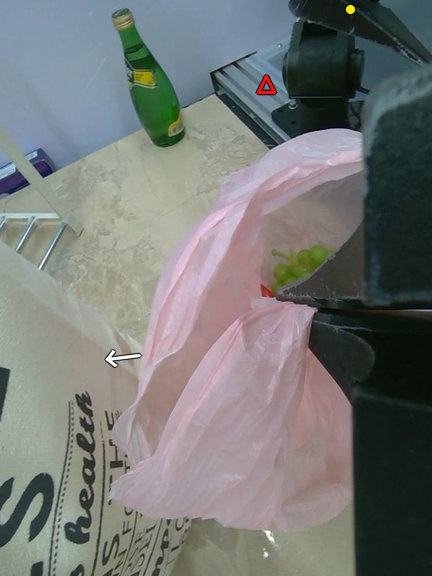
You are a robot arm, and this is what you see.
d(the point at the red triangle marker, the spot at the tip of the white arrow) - 59.6 centimeters.
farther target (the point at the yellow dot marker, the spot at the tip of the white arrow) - The point at the yellow dot marker.
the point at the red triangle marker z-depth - 62.9 centimeters.
